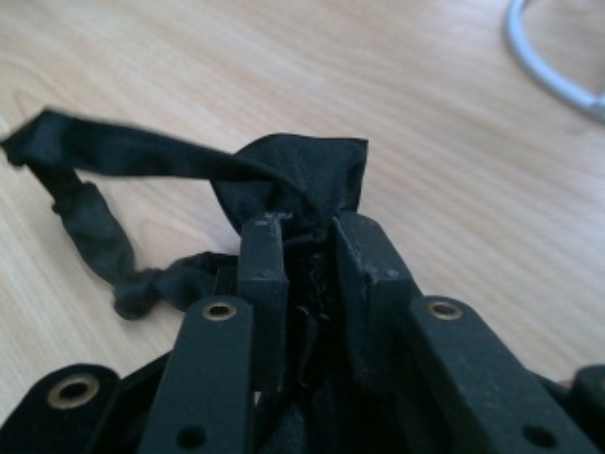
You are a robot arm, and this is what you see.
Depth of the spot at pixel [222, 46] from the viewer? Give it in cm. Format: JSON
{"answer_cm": 19.9}
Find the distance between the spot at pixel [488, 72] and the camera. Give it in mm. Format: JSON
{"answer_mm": 181}
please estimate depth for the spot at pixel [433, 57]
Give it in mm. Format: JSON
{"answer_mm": 188}
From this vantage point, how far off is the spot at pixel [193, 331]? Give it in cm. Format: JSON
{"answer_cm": 6.3}
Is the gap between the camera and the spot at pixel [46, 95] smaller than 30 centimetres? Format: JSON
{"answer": true}
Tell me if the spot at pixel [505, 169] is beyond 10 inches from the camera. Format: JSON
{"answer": false}
